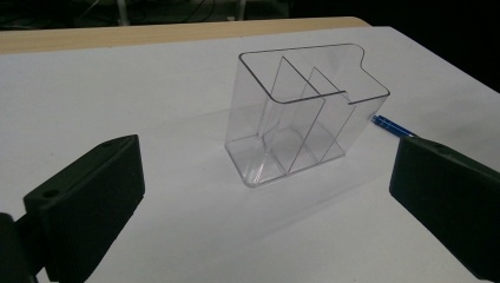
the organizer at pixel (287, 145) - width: 14 cm
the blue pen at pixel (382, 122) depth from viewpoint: 33 cm
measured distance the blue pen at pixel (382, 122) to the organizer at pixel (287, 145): 19 cm
